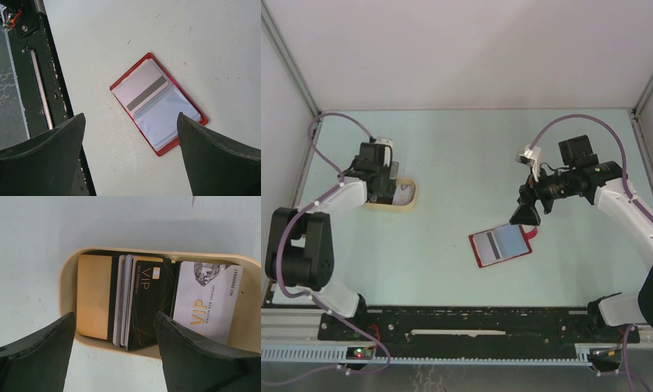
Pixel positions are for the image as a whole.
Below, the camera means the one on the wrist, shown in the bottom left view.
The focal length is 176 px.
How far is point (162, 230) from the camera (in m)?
0.183
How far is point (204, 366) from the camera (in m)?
0.066
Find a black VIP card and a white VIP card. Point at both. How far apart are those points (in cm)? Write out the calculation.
Black VIP card: at (151, 302), depth ≈ 16.9 cm
White VIP card: at (205, 300), depth ≈ 17.0 cm
Difference across the image ≈ 5.4 cm
Depth difference = 17.0 − 16.9 = 0.1 cm
Total distance = √(difference across the image² + depth difference²) = √(5.4² + 0.1²) = 5.4 cm
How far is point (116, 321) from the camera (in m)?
0.168
